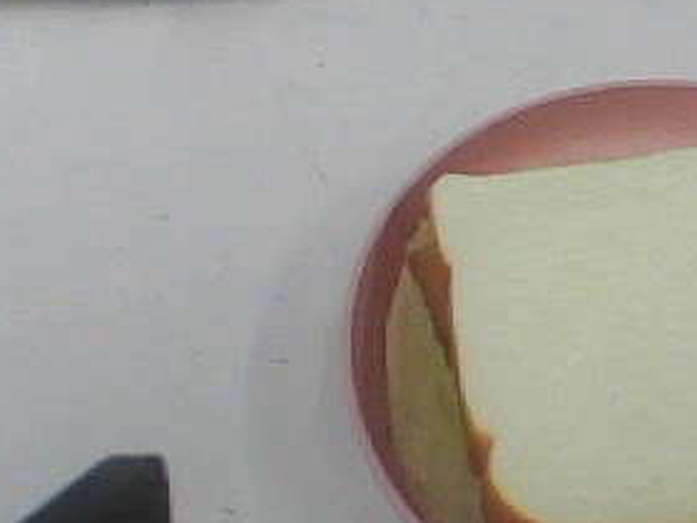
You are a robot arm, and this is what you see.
Seen from the camera, pixel (70, 153) lies at a depth of 0.493 m.
Of pixel (451, 85) and pixel (382, 267), the camera is closer to pixel (382, 267).
The actual distance between pixel (285, 105) and pixel (382, 267) is close to 0.117 m.
Out of pixel (285, 105) and pixel (541, 290), the one further from the camera is pixel (285, 105).
The range from the camera to pixel (359, 509) is 0.380 m.
The distance between the camera and pixel (516, 290) comes out to 0.360 m.
Pixel (70, 153) lies at a distance from pixel (516, 290) of about 0.208 m.
